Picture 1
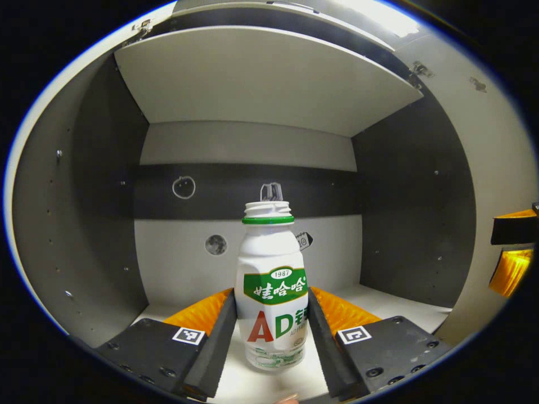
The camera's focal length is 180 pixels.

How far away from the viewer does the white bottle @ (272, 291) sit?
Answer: About 10.2 centimetres
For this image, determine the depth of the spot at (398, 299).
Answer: About 24.6 centimetres
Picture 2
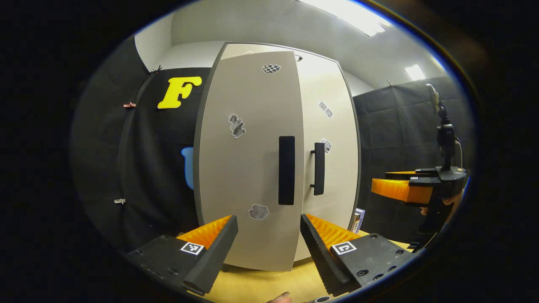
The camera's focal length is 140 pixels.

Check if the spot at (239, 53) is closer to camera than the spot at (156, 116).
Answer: Yes
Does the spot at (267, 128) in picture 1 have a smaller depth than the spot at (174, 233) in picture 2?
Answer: Yes
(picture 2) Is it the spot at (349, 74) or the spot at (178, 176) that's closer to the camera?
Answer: The spot at (178, 176)
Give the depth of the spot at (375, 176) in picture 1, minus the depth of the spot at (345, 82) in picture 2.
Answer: -8.9 centimetres
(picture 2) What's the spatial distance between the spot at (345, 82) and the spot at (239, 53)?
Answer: About 46.7 centimetres
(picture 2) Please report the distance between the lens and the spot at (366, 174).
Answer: About 96.9 centimetres
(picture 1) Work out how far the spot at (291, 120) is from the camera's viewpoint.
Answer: About 34.4 centimetres
